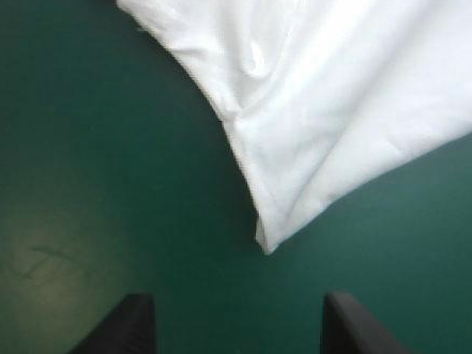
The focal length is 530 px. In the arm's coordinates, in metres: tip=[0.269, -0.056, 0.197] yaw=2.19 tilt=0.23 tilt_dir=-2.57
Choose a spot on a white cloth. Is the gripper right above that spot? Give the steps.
White cloth: pixel (338, 68)
Going straight down, the gripper lands at: (236, 225)
Offset right in the image ~ 0.040 m
Offset up in the image ~ 0.066 m
Image right, in the arm's axes = (cos(yaw), sin(yaw)) = (cos(2.19), sin(2.19)) = (-0.580, 0.814)
Image up, in the arm's axes = (-sin(yaw), cos(yaw)) = (-0.814, -0.580)
Move = offset right * image right + offset up * image up = 0.040 * (-0.580, 0.814) + 0.066 * (-0.814, -0.580) = (-0.077, -0.006) m
New position = tip + move = (0.269, -0.056) + (-0.077, -0.006) = (0.192, -0.062) m
Length of the move = sqrt((-0.077)**2 + (-0.006)**2) = 0.077 m
Lined up (within 0.02 m)? 0.077 >= 0.02, so no
